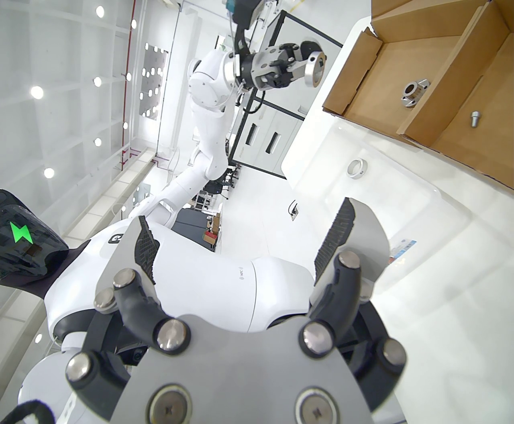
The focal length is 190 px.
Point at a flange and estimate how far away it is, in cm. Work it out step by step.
Location: (412, 92)
Endpoints: (404, 105), (421, 79)
Apparent size = sqrt((421 - 404)^2 + (105 - 79)^2) = 31 px
True size ≈ 5.3 cm
Distance = focal length * true size / apparent size = 190 * 5.3 / 31 = 32.5 cm
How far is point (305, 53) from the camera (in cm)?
30.4
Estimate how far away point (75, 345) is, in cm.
30.6
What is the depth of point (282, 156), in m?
1.17
